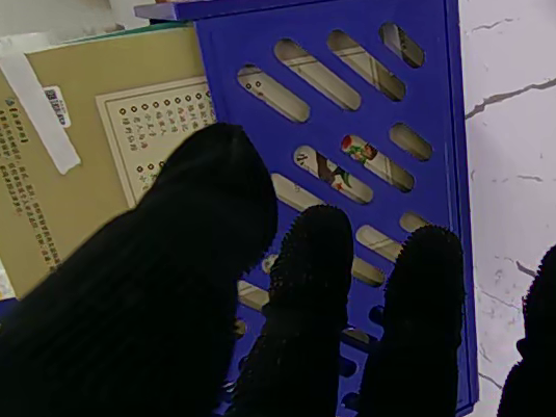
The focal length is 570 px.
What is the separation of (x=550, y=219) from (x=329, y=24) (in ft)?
0.422

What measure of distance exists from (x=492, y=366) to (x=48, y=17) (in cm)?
100.1

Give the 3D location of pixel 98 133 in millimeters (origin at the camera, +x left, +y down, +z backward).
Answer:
(68, -29, -241)

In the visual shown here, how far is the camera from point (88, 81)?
23.5 cm

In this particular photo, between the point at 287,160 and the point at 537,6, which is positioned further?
the point at 287,160

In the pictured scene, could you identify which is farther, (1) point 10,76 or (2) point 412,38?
(2) point 412,38

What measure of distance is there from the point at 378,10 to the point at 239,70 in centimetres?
6.7

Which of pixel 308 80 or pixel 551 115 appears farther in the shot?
pixel 308 80

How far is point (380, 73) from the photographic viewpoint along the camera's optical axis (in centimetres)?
26.2

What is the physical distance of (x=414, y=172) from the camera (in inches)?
11.02

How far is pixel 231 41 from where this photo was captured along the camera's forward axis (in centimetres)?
24.0

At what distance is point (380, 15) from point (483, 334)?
0.187 meters

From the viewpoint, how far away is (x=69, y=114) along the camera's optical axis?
23.6 centimetres

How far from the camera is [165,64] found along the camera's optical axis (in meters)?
0.241

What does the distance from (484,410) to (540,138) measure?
19.4 cm

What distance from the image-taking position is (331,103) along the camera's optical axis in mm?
259

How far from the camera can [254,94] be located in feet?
0.822

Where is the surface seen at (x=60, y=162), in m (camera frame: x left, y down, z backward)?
(0.081, -0.017, -0.240)

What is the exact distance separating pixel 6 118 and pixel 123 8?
3.132 ft

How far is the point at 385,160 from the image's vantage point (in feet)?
0.916

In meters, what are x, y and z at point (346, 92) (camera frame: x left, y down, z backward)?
(-0.032, -0.053, -0.261)
